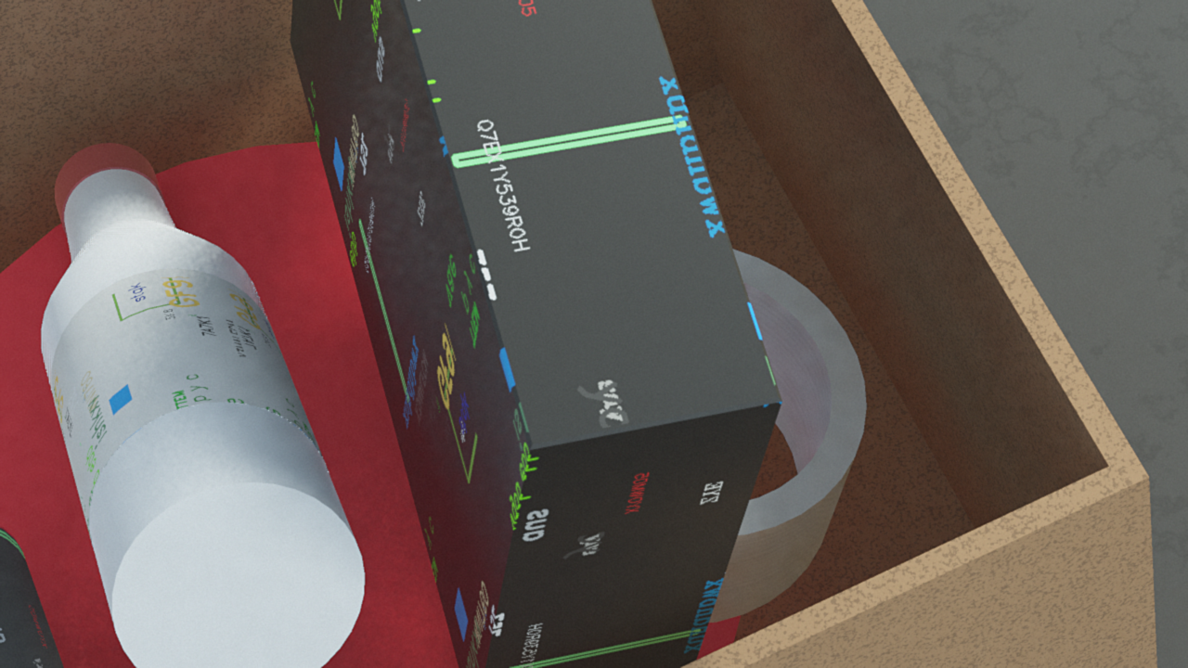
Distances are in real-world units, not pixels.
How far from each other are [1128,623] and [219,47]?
328 mm

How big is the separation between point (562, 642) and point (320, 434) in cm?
18.5

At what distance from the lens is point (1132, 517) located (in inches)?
33.57

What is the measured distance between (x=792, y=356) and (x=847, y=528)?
115mm

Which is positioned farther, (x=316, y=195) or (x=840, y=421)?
(x=316, y=195)

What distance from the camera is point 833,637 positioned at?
0.838 metres

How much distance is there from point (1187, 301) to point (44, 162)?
0.356 metres

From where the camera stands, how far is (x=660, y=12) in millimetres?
1126

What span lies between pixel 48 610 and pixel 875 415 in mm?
267

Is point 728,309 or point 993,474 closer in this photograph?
point 728,309

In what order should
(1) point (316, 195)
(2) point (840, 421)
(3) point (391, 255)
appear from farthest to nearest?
1. (1) point (316, 195)
2. (2) point (840, 421)
3. (3) point (391, 255)

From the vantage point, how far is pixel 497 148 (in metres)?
0.798

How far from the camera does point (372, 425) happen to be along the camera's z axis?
1030mm

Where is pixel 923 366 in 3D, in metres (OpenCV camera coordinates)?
(0.096, 0.009, 1.036)

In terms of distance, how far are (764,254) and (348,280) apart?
0.158 metres

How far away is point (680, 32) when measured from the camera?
113.9cm

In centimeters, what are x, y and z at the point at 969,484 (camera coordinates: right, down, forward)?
(11.1, 4.5, 105.2)

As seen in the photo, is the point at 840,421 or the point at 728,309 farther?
the point at 840,421

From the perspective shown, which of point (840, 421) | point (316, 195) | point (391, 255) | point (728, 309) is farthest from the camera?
point (316, 195)

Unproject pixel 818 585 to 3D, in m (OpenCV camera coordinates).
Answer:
(0.068, 0.077, 1.078)

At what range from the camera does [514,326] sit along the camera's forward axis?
0.777 meters

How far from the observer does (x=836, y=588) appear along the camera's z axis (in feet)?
3.531

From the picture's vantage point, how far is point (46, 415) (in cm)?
102.5
